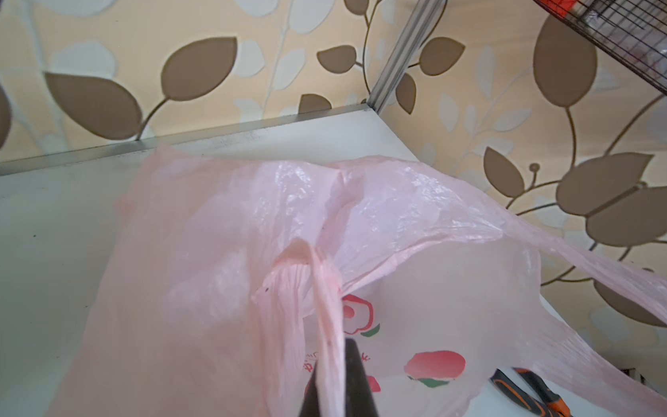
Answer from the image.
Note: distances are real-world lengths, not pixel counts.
Measured point to point, the spot at pixel (x=217, y=149) and the spot at pixel (x=354, y=416) are 39.6cm apart.
The spot at pixel (x=71, y=229) appears at a camera distance of 27.3cm.
Comparing how far the spot at pixel (x=217, y=149) and the spot at pixel (x=358, y=340) are from the camera, the farther is the spot at pixel (x=217, y=149).
The estimated depth of the spot at pixel (x=243, y=67) from the camera is 39.1cm.
distance from the spot at pixel (x=499, y=388) to the spot at pixel (x=573, y=207) is roughly 34.1cm
From the viewpoint of this photo, the spot at pixel (x=573, y=207) is 47.5cm away.
The distance from the camera to the spot at pixel (x=499, y=388) is 34.8cm.
The distance from the camera to the spot at pixel (x=354, y=416) is 6.3cm.
